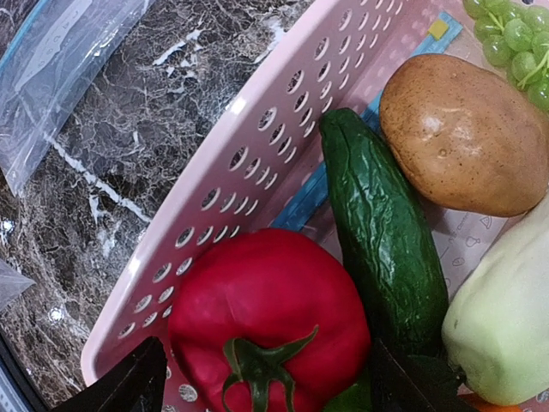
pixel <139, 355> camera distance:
7.7 cm
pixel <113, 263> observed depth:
17.3 cm
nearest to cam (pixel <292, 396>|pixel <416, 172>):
Pixel <292, 396>
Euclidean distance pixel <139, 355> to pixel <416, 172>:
11.9 cm
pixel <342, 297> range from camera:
9.1 cm
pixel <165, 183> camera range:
16.7 cm
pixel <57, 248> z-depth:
18.3 cm
